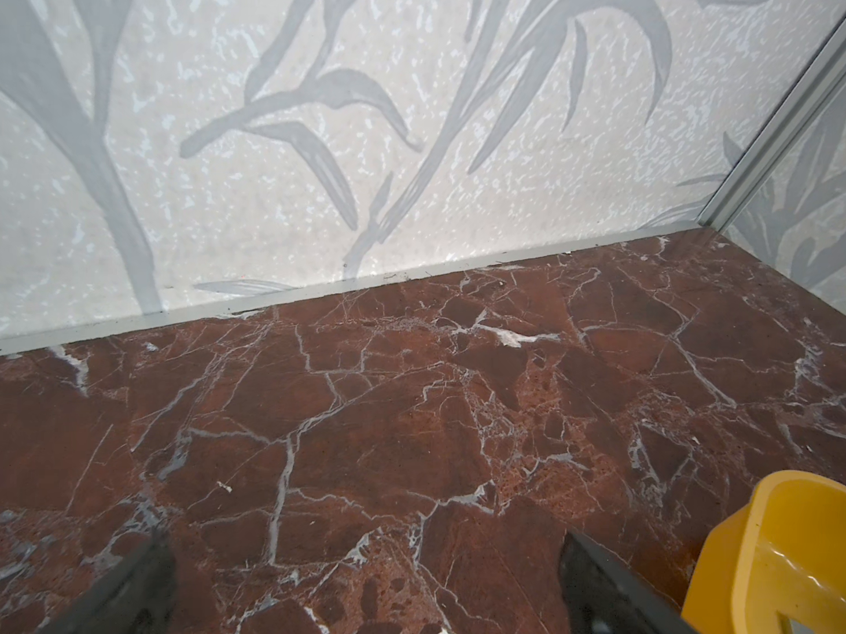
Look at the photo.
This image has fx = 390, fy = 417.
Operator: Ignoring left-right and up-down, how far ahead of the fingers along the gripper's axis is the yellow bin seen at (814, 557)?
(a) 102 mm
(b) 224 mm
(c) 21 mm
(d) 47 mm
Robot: a
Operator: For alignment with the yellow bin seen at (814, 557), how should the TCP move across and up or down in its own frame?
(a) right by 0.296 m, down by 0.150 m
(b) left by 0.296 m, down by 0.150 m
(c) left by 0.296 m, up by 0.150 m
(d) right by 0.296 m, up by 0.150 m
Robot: a
